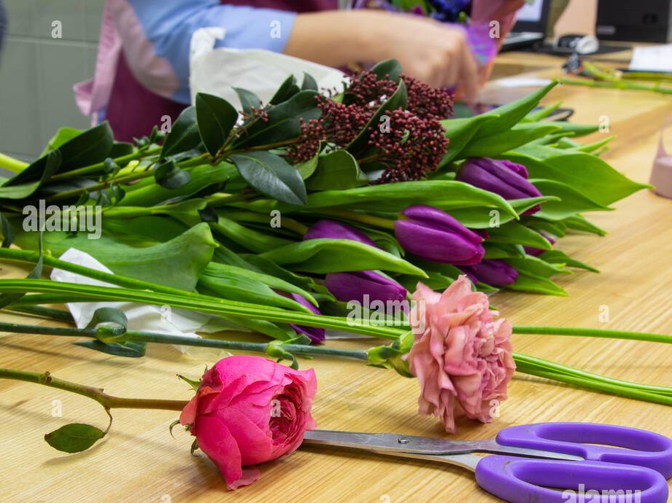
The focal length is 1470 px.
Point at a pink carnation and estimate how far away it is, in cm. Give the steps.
Pixel: (458, 353)
Edge pixels: (449, 287), (470, 416)
Size in pixels = √((470 − 449)² + (416 − 287)²) = 131 px
Actual size ≈ 6.7 cm
Depth = focal length × actual size / size in pixels = 1470 × 6.7 / 131 = 75.2 cm
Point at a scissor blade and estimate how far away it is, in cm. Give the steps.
Pixel: (421, 445)
Edge pixels: (303, 437), (581, 458)
Size in pixels = √((581 − 303)² + (458 − 437)²) = 279 px
Actual size ≈ 14.3 cm
Depth = focal length × actual size / size in pixels = 1470 × 14.3 / 279 = 75.3 cm
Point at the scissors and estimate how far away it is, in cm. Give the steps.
Pixel: (548, 464)
Edge pixels: (303, 439), (670, 476)
Size in pixels = √((670 − 303)² + (476 − 439)²) = 369 px
Actual size ≈ 18.4 cm
Depth = focal length × actual size / size in pixels = 1470 × 18.4 / 369 = 73.3 cm
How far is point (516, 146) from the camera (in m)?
1.005
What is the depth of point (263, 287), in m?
0.900
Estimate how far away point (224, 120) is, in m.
0.937
